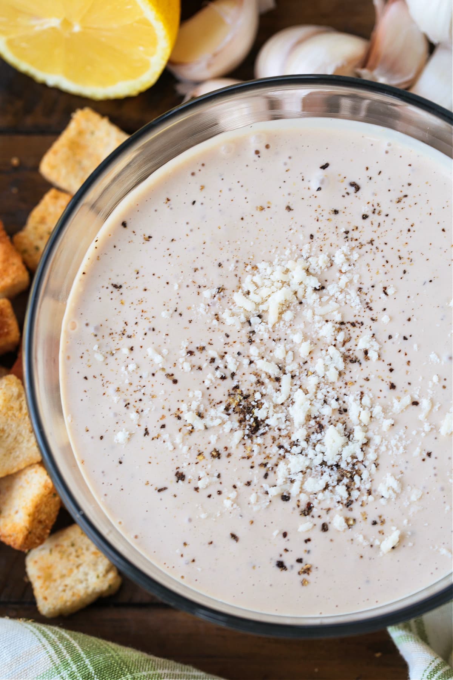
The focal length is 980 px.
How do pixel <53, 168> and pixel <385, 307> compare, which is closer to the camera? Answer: Pixel <385, 307>
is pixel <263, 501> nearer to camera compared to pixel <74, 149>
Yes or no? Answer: Yes
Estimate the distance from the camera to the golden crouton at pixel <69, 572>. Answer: 24.5 cm
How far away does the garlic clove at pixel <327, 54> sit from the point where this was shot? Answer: 24.1 cm
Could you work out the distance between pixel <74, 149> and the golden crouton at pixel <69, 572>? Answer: 10.7 cm
